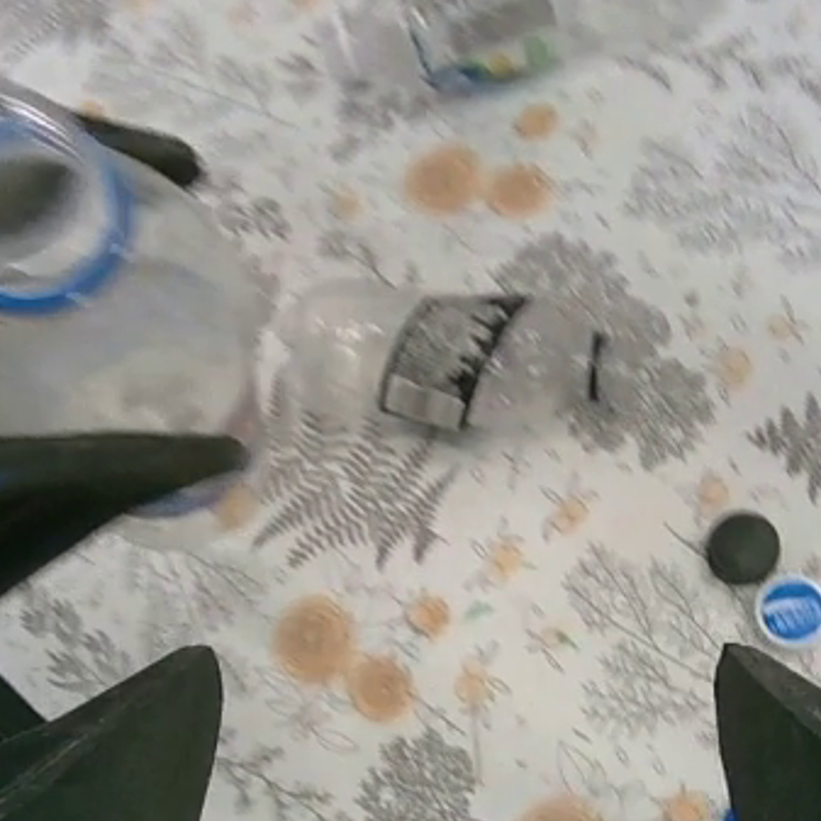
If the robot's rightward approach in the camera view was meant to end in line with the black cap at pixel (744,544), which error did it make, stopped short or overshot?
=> stopped short
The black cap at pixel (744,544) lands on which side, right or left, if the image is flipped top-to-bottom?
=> right
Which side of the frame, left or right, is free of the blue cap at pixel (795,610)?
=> left
